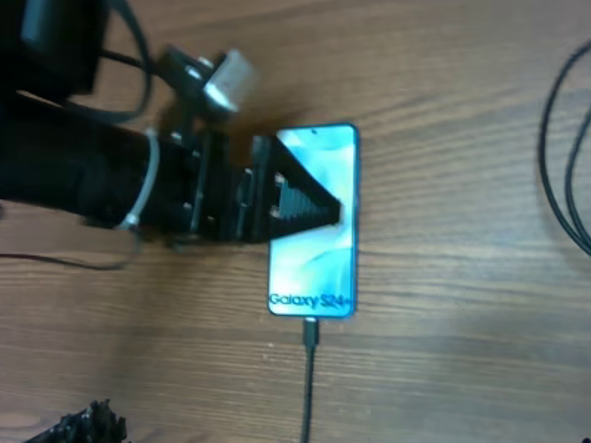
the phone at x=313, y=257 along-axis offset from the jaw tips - 11.2 in
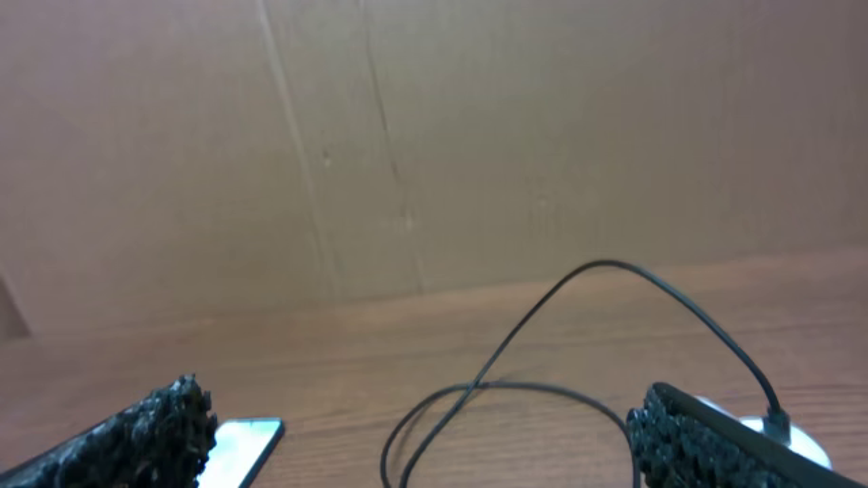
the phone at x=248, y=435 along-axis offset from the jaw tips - 9.5 in
